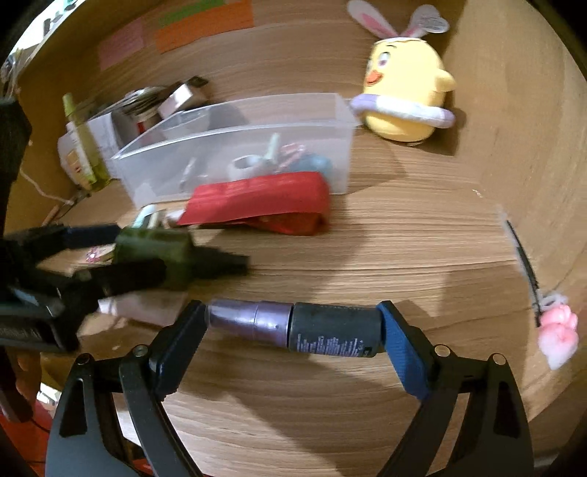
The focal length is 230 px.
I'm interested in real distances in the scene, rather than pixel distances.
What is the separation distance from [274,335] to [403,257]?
0.111 meters

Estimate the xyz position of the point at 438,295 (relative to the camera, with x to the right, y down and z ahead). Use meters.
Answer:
(0.101, 0.035, 0.127)

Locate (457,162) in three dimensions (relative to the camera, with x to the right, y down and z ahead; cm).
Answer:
(25.3, -12.2, 25.6)

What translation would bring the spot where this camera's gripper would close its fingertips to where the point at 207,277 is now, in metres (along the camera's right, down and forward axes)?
(-0.059, -0.012, 0.024)

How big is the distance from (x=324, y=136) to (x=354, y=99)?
6.67 inches

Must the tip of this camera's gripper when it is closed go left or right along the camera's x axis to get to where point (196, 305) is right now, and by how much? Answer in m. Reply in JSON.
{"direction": "left", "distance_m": 0.047}

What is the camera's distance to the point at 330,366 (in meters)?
0.108

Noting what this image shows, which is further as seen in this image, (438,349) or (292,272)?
(292,272)

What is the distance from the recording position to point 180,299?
143mm

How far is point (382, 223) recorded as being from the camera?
18.0 centimetres

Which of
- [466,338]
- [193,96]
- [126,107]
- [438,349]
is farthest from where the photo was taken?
[193,96]

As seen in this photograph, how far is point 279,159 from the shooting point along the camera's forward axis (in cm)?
19.0

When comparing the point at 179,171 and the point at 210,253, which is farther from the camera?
the point at 179,171

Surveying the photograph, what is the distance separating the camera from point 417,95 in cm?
21.1

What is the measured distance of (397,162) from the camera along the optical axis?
0.843 ft

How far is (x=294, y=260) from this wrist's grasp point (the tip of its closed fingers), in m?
0.041

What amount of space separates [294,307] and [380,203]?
5.63 inches

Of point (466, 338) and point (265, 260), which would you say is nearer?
point (466, 338)

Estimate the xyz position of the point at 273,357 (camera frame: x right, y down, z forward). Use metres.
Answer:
(-0.009, 0.063, 0.115)

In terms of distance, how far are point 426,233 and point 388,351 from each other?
0.392ft

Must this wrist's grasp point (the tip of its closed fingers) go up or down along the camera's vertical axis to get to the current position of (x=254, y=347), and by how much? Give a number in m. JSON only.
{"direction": "down", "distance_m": 0.023}

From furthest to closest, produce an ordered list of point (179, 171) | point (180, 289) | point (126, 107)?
point (126, 107), point (179, 171), point (180, 289)

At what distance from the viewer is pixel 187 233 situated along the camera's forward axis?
5.31 inches

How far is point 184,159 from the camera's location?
193 millimetres

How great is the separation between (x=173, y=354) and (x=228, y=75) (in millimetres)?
462

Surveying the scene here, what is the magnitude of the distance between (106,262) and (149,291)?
0.323 feet

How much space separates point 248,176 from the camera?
0.677 feet
